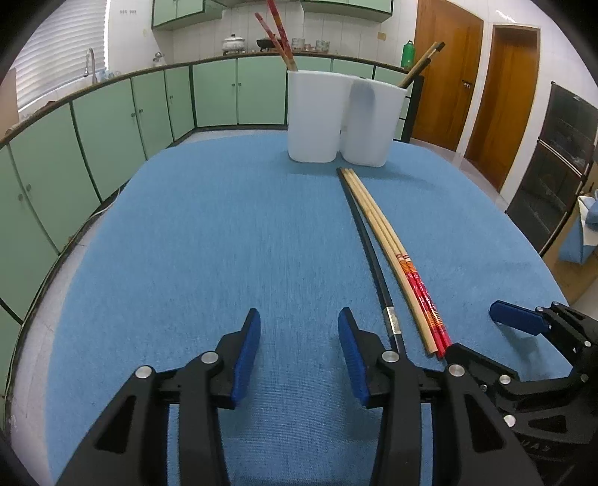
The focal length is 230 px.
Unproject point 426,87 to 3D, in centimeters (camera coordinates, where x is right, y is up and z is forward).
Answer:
(143.2, 186.7, 175.9)

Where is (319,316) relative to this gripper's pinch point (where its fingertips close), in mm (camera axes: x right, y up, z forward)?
(13, -4, 8)

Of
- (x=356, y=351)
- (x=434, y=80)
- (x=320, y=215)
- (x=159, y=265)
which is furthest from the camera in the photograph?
(x=434, y=80)

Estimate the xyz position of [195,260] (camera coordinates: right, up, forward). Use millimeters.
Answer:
(-78, -5, 162)

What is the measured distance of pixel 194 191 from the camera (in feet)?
0.744

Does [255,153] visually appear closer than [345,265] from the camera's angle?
No

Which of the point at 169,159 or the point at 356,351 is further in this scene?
the point at 169,159

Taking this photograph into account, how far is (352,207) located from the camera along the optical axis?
215mm

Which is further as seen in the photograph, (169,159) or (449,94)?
(449,94)

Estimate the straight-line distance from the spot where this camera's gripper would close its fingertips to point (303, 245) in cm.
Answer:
6.4

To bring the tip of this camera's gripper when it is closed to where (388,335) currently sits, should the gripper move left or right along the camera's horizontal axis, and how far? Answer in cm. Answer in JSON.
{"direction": "right", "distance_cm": 5.6}

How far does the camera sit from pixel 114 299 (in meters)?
0.130

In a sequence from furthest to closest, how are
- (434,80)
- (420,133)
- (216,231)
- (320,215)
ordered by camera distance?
(420,133)
(434,80)
(320,215)
(216,231)

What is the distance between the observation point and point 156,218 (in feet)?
0.636

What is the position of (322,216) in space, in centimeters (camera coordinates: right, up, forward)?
(2.1, 3.4, 20.6)

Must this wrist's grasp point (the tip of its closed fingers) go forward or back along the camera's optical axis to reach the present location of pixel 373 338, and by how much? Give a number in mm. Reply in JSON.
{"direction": "back", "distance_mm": 40}

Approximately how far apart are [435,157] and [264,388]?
0.484m

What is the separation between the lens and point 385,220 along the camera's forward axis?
0.651 ft

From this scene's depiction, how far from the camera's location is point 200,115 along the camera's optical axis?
1824 mm

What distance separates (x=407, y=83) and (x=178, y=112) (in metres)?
2.056

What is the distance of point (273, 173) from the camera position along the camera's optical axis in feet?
0.848

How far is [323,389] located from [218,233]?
0.465 ft

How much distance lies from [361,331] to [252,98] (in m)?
2.208

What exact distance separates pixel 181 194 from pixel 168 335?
0.162 m

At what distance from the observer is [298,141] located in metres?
0.262

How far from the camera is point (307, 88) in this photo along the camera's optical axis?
20.6 cm

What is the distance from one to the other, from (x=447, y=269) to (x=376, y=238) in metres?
0.071
